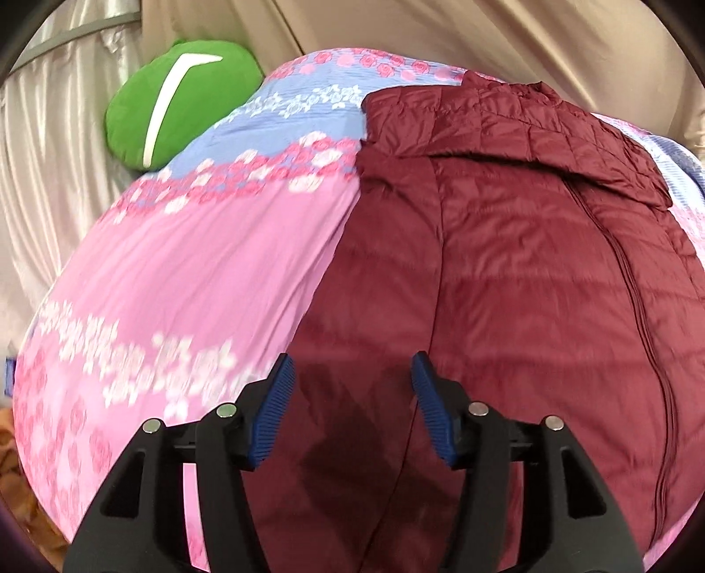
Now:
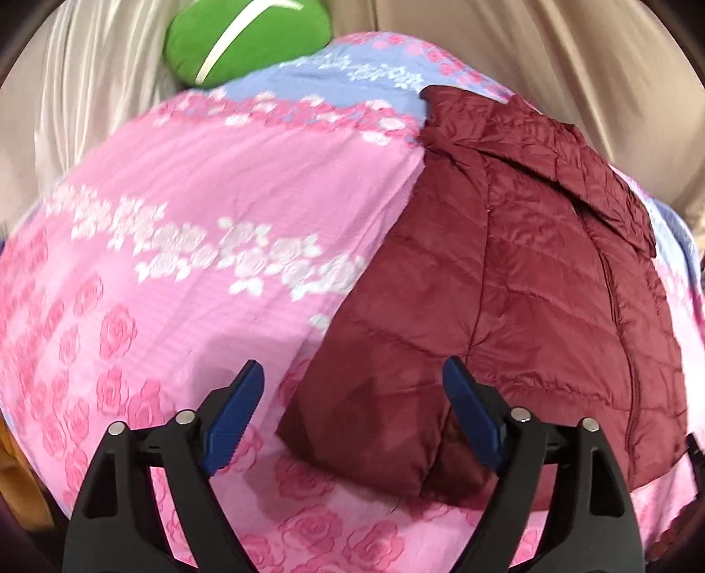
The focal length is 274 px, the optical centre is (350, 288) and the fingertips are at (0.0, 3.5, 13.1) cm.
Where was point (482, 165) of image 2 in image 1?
[433, 175]
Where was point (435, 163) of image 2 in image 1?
[366, 198]
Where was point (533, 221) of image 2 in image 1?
[509, 231]
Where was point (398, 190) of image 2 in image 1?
[321, 250]
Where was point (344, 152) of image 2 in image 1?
[269, 215]
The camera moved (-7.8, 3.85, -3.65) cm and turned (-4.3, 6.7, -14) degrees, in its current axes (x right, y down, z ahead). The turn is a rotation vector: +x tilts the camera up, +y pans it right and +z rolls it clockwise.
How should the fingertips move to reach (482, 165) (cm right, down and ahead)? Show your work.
Match in image 1: (433, 175)
Lens distortion: too large to triangulate
Estimated depth ~ 26.3 cm
Right of the camera ~ 15.0 cm
Down from the camera ~ -14.0 cm
From the fingertips = (right, down, depth) - fingertips = (15.0, -14.0, 26.3) - (0.0, 3.5, 13.1) = (15.0, -17.5, 13.2) cm
Between the fingers? no
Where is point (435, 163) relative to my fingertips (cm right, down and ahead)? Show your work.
Match in image 1: (366, 198)
Lens distortion: too large to triangulate
Estimated depth ~ 25.1 cm
Right of the camera ~ 8.8 cm
Down from the camera ~ -12.8 cm
From the fingertips = (right, down, depth) - fingertips = (8.8, -12.8, 25.1) - (0.0, 3.5, 13.1) = (8.8, -16.3, 12.0) cm
Between the fingers? no
